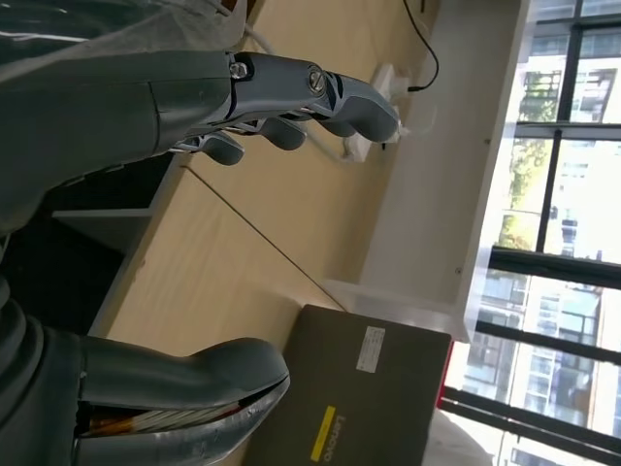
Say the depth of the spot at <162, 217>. 38.4 cm
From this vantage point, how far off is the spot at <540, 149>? 322.6 cm
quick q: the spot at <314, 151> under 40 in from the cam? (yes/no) yes
